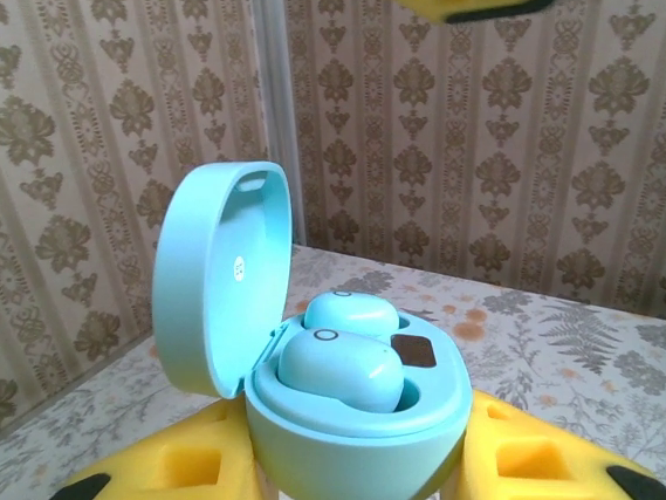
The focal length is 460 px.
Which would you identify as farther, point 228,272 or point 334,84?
point 334,84

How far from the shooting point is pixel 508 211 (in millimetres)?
713

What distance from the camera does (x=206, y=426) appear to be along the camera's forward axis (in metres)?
0.073

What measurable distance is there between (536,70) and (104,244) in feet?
2.059

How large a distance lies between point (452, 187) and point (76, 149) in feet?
1.770

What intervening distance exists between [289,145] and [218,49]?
21.0 centimetres

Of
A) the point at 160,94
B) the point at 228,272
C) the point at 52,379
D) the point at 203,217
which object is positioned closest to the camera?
the point at 203,217

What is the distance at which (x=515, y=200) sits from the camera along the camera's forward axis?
0.701 meters

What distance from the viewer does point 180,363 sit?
69 mm

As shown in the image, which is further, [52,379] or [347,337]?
[52,379]

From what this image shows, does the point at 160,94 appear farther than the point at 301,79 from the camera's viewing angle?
No

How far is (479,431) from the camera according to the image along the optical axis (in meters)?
0.069

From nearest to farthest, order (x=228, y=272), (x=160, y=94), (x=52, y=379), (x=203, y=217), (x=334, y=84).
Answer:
1. (x=203, y=217)
2. (x=228, y=272)
3. (x=52, y=379)
4. (x=160, y=94)
5. (x=334, y=84)

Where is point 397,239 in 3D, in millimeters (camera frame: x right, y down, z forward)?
(120, -19, 843)

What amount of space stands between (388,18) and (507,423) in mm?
725

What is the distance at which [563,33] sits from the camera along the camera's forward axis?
1.907ft

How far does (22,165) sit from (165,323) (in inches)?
21.80

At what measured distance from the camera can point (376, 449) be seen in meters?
0.063

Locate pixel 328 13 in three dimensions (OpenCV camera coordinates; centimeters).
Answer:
(-0.7, -37.9, 73.0)

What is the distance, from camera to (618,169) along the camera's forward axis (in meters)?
0.610

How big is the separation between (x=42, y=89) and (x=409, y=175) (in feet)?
1.724

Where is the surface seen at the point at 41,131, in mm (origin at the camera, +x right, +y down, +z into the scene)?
(-327, -133, 519)

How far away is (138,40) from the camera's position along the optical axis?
1.965 ft
